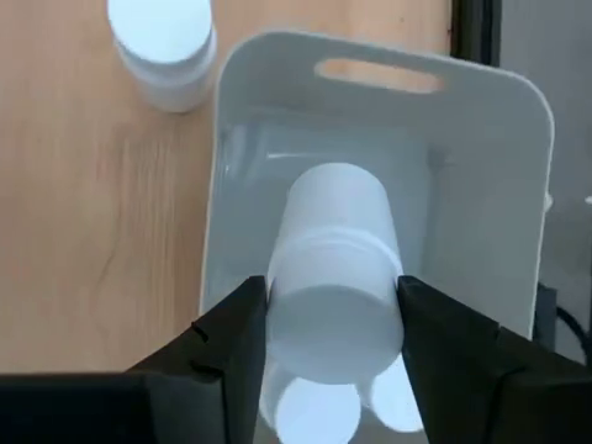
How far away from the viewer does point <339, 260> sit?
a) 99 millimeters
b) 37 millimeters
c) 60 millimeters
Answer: a) 99 millimeters
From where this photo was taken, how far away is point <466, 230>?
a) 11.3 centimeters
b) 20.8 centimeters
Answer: b) 20.8 centimeters
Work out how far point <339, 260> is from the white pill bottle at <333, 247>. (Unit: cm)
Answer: 0.5 centimeters.
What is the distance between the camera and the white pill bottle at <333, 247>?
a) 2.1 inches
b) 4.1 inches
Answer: b) 4.1 inches
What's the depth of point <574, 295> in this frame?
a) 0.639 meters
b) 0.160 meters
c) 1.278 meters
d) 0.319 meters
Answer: c) 1.278 meters
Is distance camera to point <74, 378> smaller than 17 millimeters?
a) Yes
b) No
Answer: b) No
